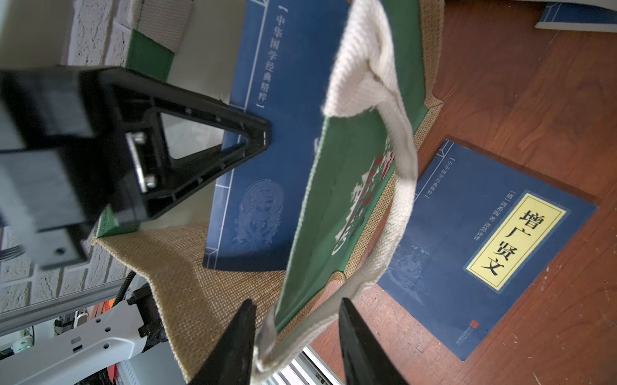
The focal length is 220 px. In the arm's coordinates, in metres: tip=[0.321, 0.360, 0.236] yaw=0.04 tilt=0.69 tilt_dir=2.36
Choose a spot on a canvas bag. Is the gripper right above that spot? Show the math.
Canvas bag: at (200, 295)
Where the gripper would land: (385, 236)
Gap right in the picture ≈ -0.104 m
Gap up in the picture ≈ -0.023 m
Picture right, in the arm's axes = (cos(yaw), sin(yaw)) = (cos(0.04), sin(0.04)) = (0.999, 0.040)
Picture up, in the arm's axes = (-sin(yaw), cos(yaw)) = (-0.040, 0.999)
Move = gap right * picture right + gap up * picture up = -0.104 * (0.999, 0.040) + (-0.023) * (-0.040, 0.999) = (-0.103, -0.027) m
New position = tip + move = (0.321, 0.360) + (-0.103, -0.027) = (0.218, 0.333) m
Length of the move = sqrt((-0.103)^2 + (-0.027)^2) = 0.106 m
Lined up (within 0.02 m)? 0.106 >= 0.02, so no
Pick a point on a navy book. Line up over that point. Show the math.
Navy book: at (493, 222)
Where the gripper would land: (385, 236)
Gap right in the picture ≈ 0.110 m
Gap up in the picture ≈ 0.024 m
Picture right, in the arm's axes = (cos(yaw), sin(yaw)) = (cos(0.04), sin(0.04)) = (0.999, 0.040)
Picture up, in the arm's axes = (-sin(yaw), cos(yaw)) = (-0.040, 0.999)
Move = gap right * picture right + gap up * picture up = 0.110 * (0.999, 0.040) + 0.024 * (-0.040, 0.999) = (0.109, 0.028) m
New position = tip + move = (0.321, 0.360) + (0.109, 0.028) = (0.430, 0.388) m
Length of the move = sqrt(0.109^2 + 0.028^2) = 0.113 m
Lined up before the move (within 0.02 m)? 0.113 >= 0.02, so no
